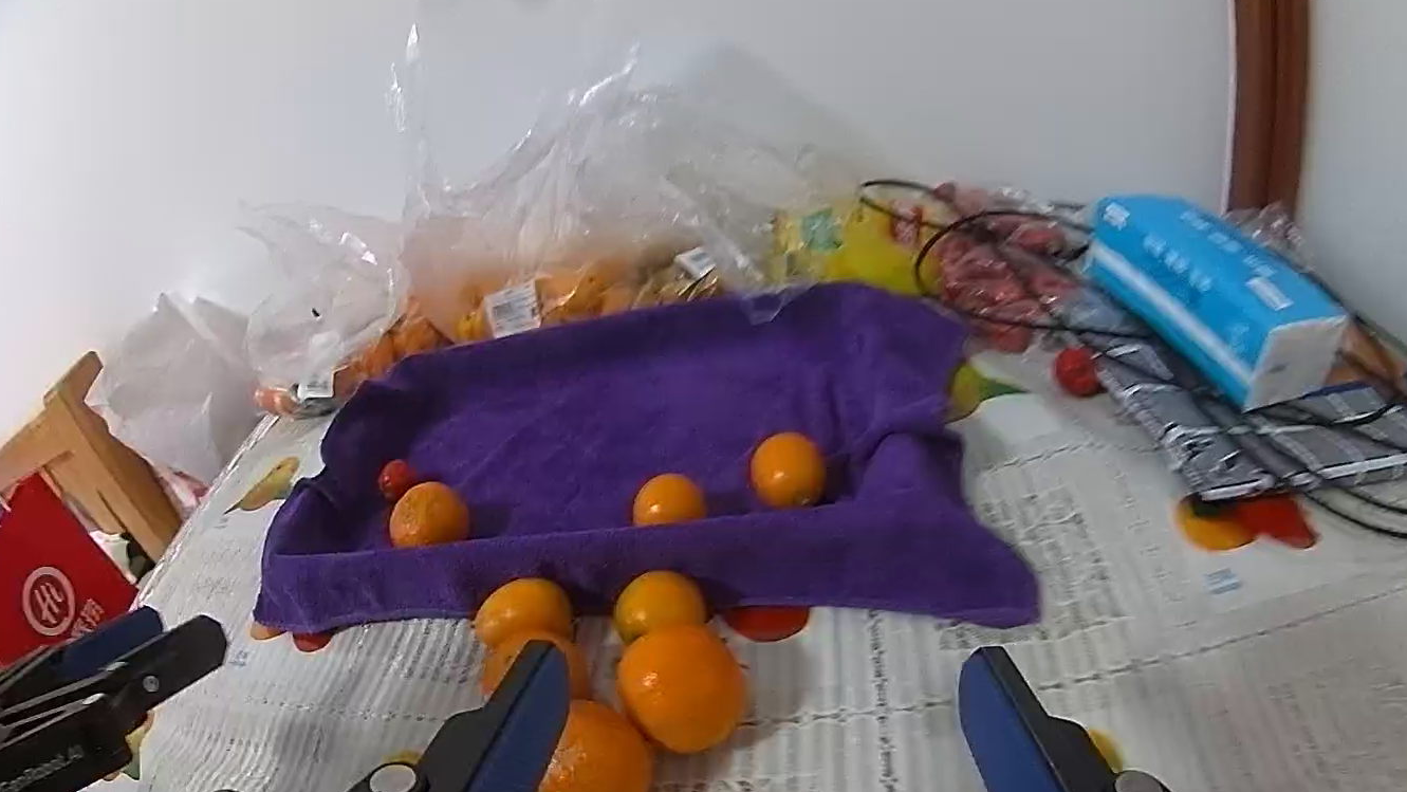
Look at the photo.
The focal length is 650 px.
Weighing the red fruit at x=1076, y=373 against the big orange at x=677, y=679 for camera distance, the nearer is the big orange.
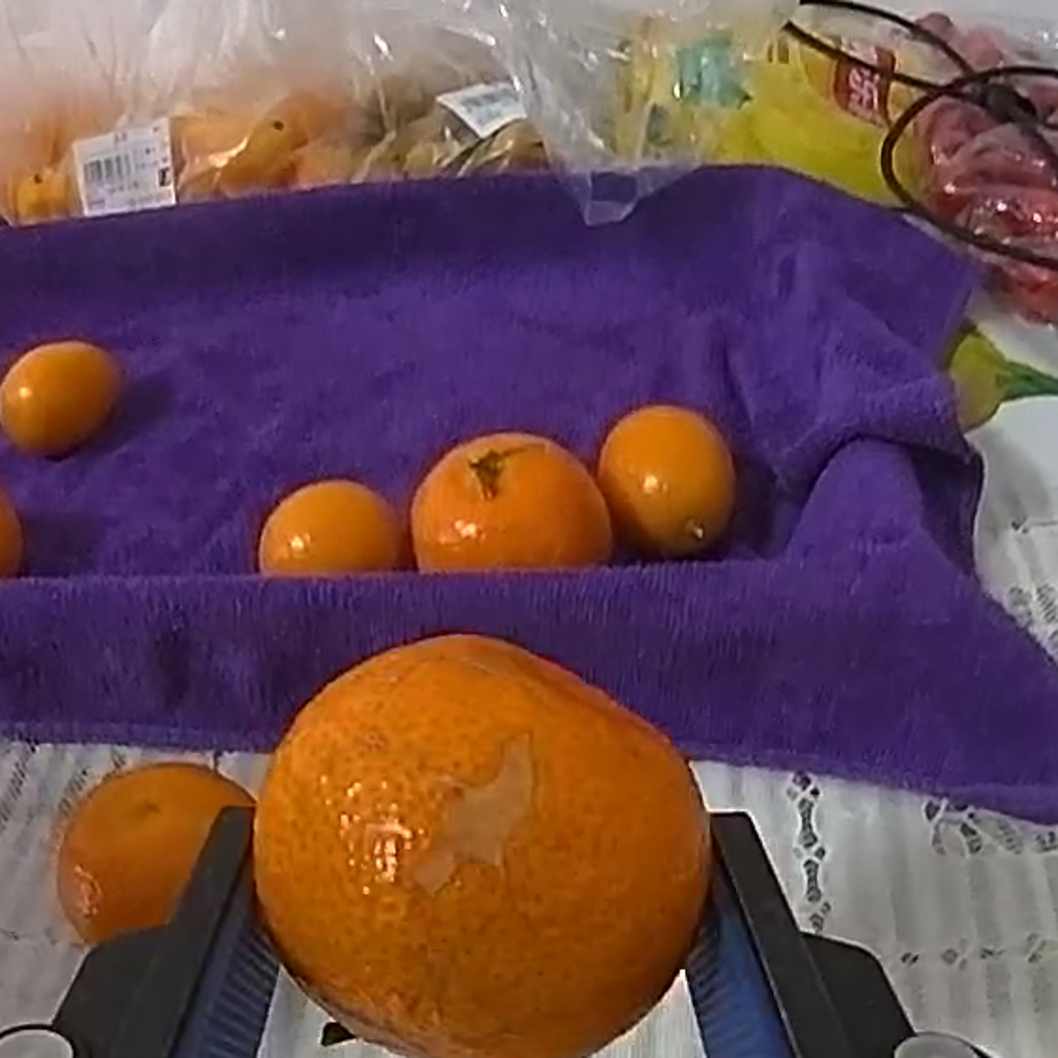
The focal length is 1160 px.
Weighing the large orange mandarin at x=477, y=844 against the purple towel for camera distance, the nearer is the large orange mandarin.
